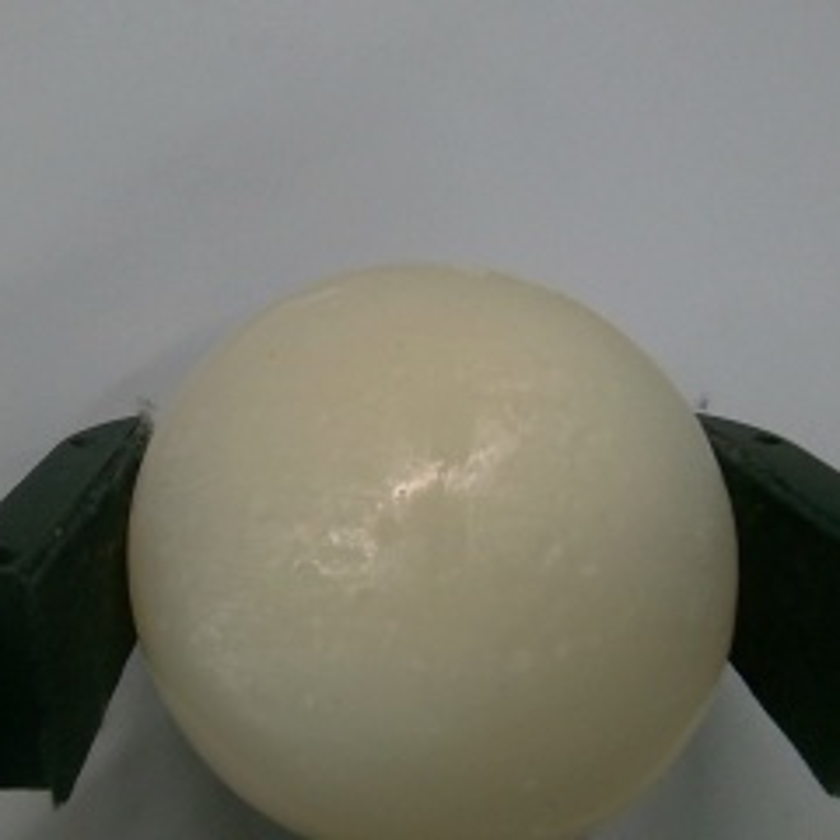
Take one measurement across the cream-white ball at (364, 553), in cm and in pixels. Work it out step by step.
True size ≈ 6.1 cm
Opposite edges: (131, 553), (733, 553)
Apparent size = 733 − 131 = 602 px
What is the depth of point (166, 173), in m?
0.142
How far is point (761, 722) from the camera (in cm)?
10.2
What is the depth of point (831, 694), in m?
0.071
